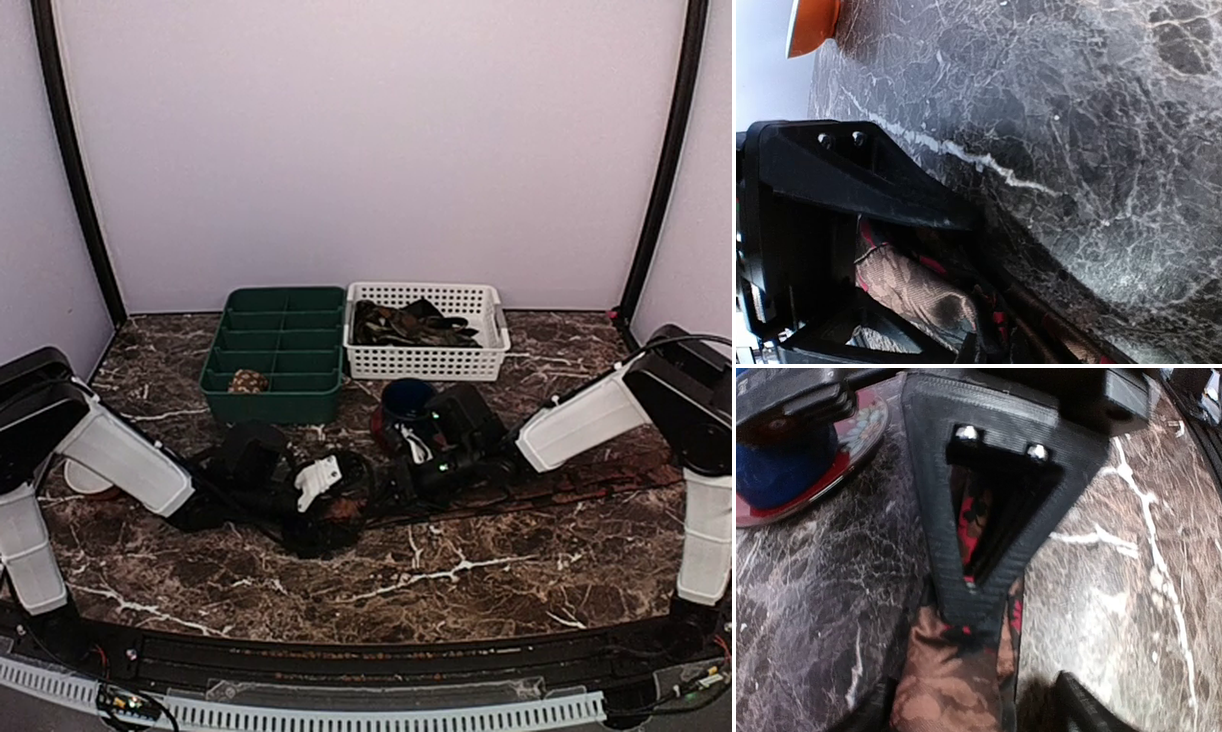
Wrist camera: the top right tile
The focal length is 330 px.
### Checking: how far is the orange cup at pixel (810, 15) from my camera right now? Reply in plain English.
From the lens, the orange cup at pixel (810, 15) is about 30.3 cm away.

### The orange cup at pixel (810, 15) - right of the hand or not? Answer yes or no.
No

